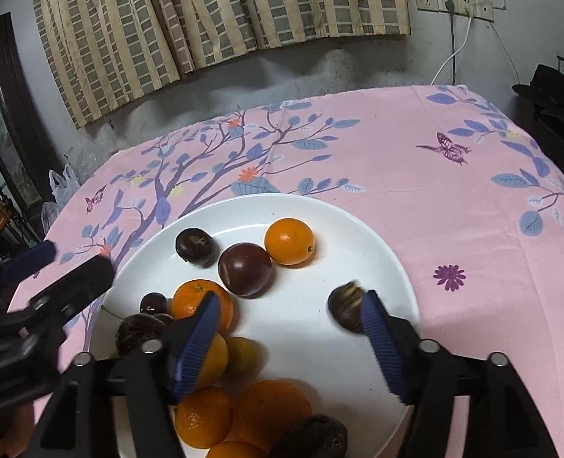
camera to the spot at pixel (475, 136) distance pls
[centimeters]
27.6 centimeters
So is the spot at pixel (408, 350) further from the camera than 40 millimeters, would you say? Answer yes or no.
yes
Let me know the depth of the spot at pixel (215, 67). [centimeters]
80.3 centimeters
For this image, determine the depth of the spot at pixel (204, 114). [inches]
37.3 inches
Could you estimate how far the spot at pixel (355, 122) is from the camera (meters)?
0.363 meters
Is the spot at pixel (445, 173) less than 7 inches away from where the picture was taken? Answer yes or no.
no
